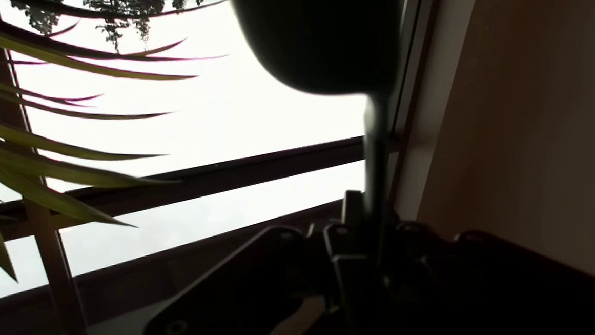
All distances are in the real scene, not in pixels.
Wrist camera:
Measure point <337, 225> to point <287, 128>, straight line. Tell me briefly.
Roughly 1.12 m.

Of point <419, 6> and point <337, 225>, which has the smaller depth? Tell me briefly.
The nearer one is point <337, 225>.

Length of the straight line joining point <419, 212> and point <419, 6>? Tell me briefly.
Around 0.68 m.

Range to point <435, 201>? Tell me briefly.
Maybe 1.31 m.

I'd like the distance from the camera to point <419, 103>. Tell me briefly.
Close to 1.22 m.

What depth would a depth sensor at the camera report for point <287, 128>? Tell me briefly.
The depth is 1.24 m.

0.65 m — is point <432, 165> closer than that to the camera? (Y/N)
N

